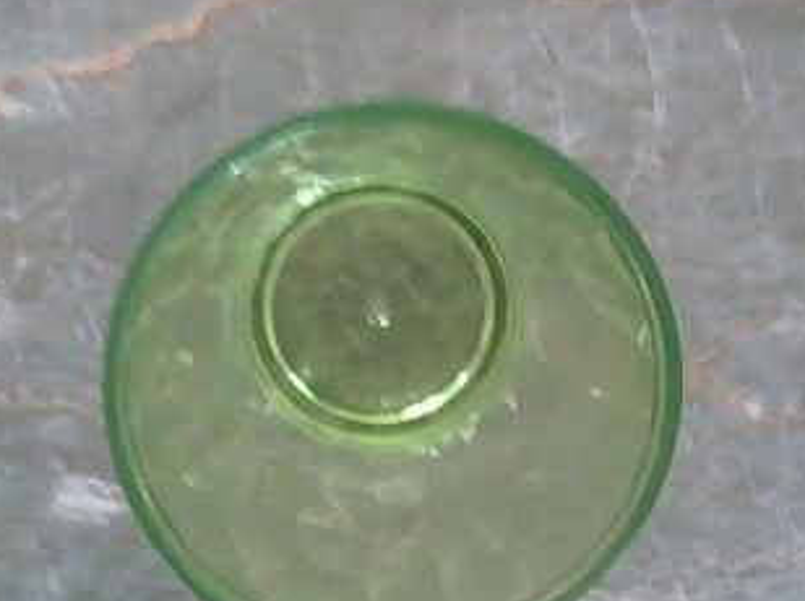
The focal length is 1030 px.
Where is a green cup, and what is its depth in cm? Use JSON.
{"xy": [397, 370], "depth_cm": 23.8}
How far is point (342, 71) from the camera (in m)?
0.230
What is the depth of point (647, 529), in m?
0.244
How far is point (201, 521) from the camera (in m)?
0.157
